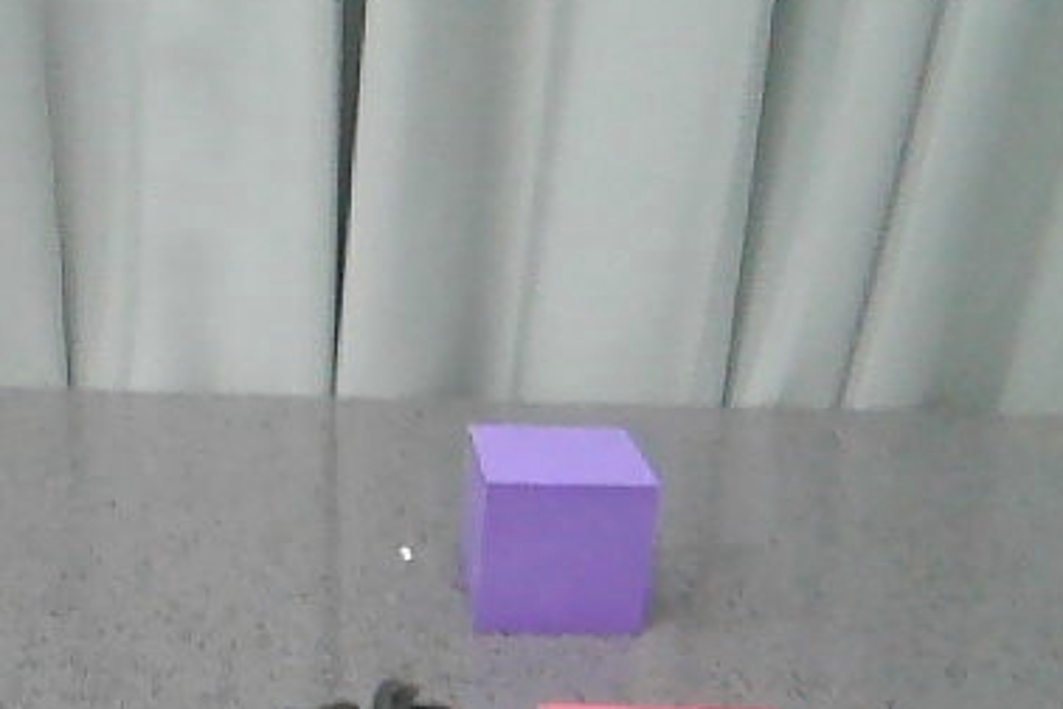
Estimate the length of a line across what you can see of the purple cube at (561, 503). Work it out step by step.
Actual span ≈ 7.6 cm
Opposite edges: (561, 429), (561, 631)
Span in pixels = 631 - 429 = 202 px
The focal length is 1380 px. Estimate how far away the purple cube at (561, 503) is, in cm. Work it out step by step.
Depth = focal length × actual span / span in pixels = 1380 × 7.6 / 202 = 51.9 cm
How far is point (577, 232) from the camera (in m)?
0.722
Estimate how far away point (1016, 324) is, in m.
0.747
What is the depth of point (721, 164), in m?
0.693
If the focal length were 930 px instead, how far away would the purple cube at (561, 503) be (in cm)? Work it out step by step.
Depth = focal length × actual span / span in pixels = 930 × 7.6 / 202 = 35.0 cm
